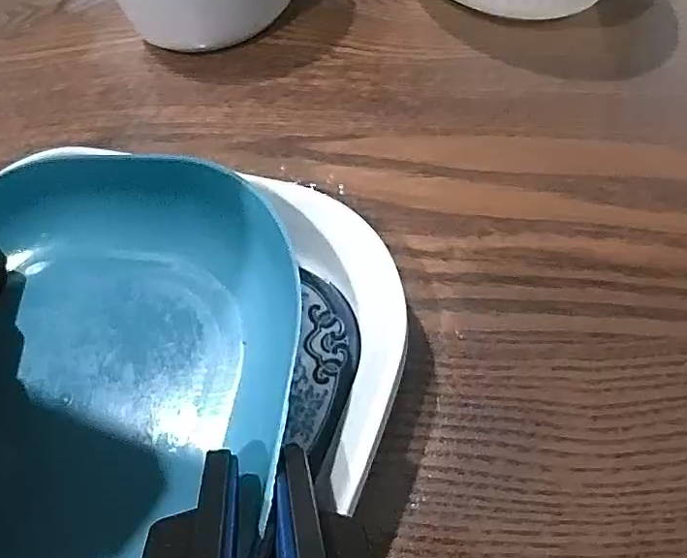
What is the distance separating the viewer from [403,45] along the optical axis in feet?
0.710

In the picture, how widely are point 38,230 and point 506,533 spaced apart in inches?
6.17

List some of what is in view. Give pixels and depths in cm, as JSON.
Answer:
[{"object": "teal square plate", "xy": [103, 366], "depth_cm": 14.7}, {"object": "white square plate", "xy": [369, 327], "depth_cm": 13.3}, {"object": "blue-patterned plate", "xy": [325, 356], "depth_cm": 12.9}]

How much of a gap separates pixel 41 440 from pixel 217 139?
116mm

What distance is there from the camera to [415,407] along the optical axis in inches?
5.95

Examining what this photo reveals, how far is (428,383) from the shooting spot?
0.154 metres

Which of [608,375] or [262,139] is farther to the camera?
[262,139]

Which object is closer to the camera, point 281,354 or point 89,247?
point 281,354

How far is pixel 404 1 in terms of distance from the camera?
0.230 metres

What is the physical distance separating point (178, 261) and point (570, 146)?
13.1 centimetres

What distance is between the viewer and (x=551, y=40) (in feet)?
0.699

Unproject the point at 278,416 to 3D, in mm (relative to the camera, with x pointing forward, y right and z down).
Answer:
(116, -13, 27)

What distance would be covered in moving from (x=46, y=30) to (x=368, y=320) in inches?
9.19

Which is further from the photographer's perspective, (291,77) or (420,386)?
(291,77)

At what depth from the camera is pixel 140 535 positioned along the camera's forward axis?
4.96 inches

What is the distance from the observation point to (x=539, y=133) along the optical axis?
191 millimetres

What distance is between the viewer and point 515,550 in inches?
5.17

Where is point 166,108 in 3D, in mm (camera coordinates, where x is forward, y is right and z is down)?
(212, -65, -65)
